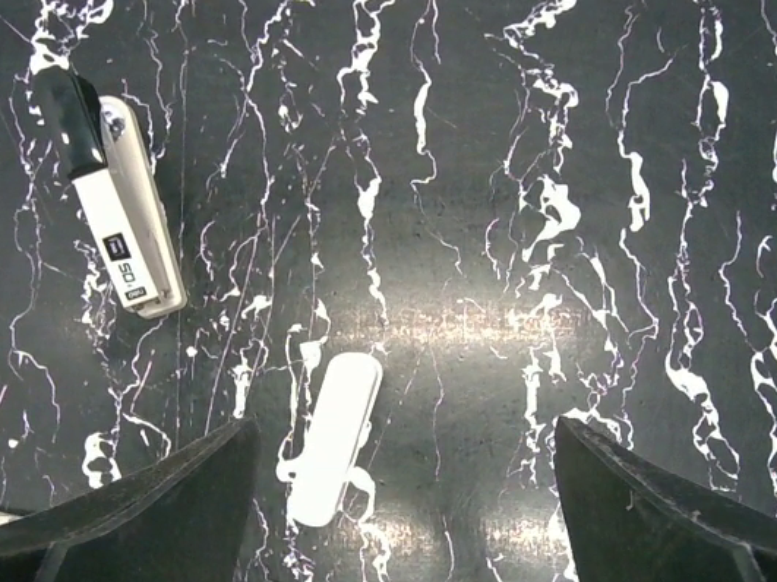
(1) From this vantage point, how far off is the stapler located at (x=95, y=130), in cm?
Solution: About 34.0 cm.
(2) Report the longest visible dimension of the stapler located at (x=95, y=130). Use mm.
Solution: About 152 mm.
